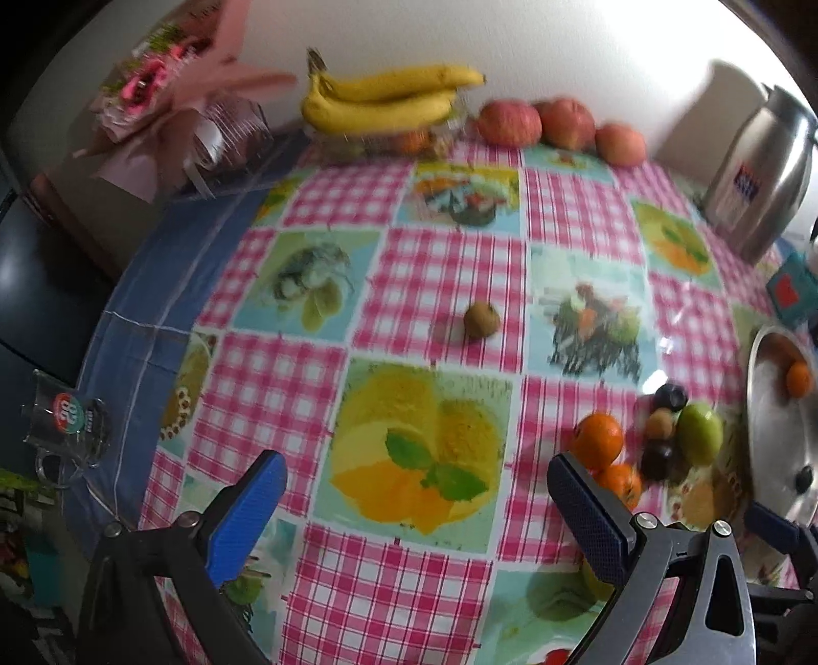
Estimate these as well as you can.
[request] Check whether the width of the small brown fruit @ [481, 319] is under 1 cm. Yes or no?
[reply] No.
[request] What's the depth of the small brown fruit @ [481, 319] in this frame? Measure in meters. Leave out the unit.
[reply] 0.200
